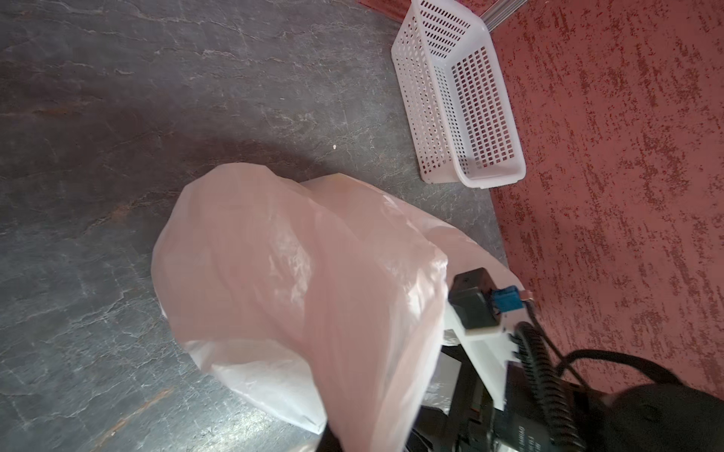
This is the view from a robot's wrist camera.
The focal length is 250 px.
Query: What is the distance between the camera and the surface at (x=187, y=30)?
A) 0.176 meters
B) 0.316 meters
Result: B)
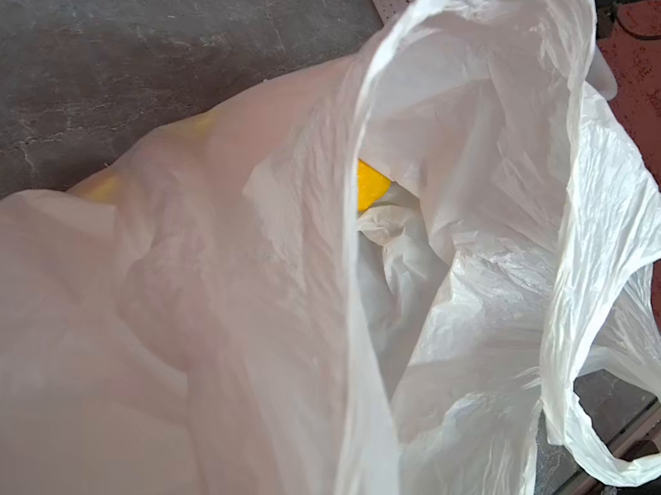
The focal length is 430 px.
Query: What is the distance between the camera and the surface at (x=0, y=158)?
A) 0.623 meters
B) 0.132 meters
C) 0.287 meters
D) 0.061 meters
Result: C)
